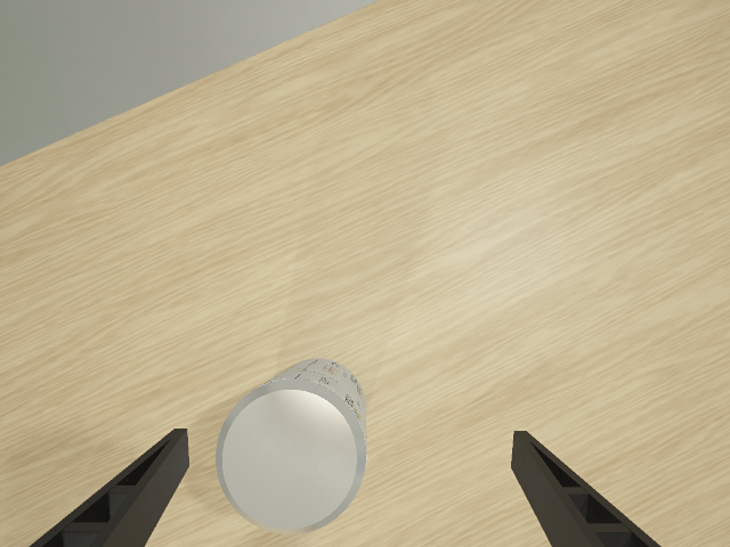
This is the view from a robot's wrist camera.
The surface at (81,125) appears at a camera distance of 1.10 metres.
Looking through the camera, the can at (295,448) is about 0.20 metres away.
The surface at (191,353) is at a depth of 0.33 metres.
